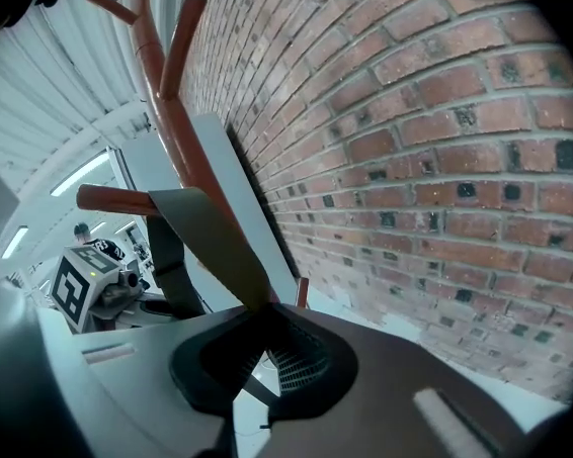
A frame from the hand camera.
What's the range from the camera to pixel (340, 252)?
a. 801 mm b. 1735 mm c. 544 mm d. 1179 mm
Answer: c.
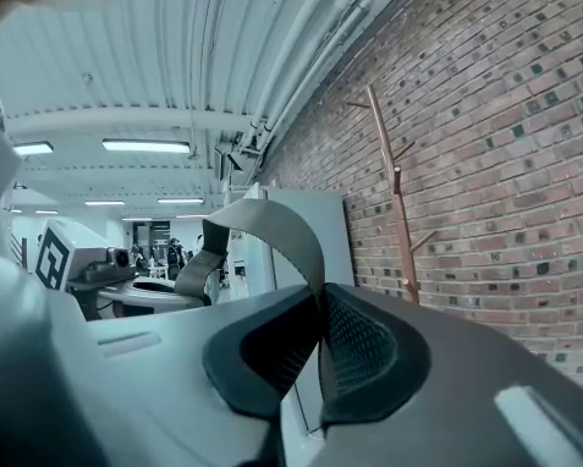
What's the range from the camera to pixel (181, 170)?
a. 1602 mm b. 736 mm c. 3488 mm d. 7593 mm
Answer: c.
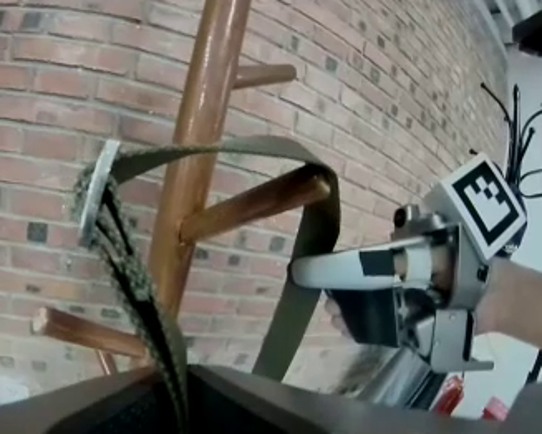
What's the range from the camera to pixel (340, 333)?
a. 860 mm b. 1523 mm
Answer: a.
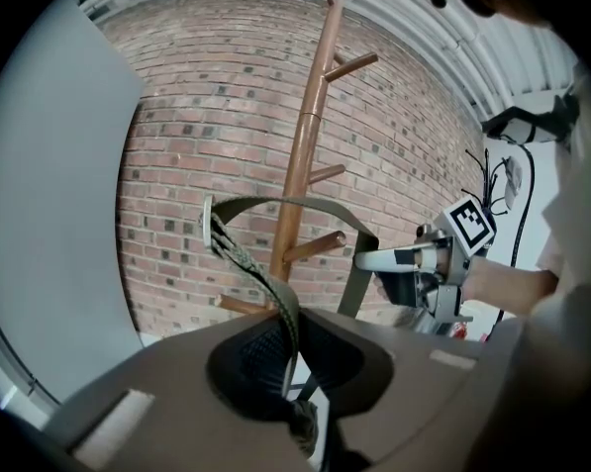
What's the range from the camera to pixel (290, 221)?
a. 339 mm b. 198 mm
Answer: b.
